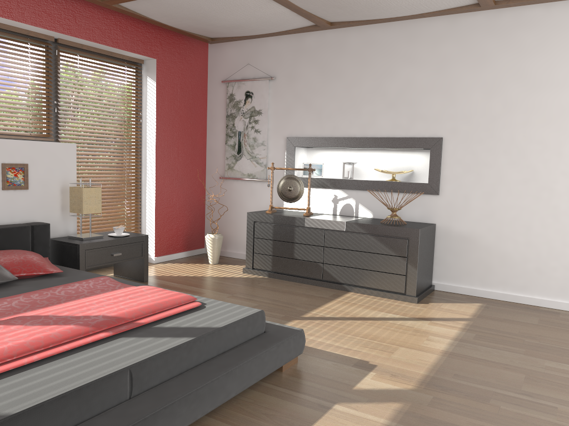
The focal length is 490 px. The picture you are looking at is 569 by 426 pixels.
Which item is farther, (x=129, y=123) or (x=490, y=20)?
(x=129, y=123)

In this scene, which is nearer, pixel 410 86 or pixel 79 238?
pixel 79 238

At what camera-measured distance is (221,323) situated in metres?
2.38

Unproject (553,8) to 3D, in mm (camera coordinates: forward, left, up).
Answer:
(3849, -2103, 1599)

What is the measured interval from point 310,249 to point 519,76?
2260mm

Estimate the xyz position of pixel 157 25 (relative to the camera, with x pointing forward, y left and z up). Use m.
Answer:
(4.96, 1.28, 1.89)

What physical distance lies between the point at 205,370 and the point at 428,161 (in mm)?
3288

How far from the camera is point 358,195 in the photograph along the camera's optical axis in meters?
4.80

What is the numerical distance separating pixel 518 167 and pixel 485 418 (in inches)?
98.6

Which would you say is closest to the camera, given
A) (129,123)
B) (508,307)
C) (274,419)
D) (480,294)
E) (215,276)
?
(274,419)

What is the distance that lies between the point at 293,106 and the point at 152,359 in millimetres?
3639

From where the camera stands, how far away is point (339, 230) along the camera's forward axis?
4337 mm

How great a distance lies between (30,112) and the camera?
415 centimetres

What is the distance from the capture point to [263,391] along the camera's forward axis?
7.72 feet

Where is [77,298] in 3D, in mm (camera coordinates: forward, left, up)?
(2617, 1099, -456)

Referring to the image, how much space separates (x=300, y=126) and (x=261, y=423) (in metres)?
3.52

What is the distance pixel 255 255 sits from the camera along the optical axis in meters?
4.80

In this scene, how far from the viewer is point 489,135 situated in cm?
415

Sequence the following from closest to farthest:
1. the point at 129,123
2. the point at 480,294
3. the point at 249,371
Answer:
the point at 249,371 < the point at 480,294 < the point at 129,123

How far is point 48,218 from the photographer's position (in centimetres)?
401

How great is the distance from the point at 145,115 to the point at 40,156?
1427 millimetres

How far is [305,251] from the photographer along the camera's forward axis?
14.8 ft

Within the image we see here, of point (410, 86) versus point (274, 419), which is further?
point (410, 86)
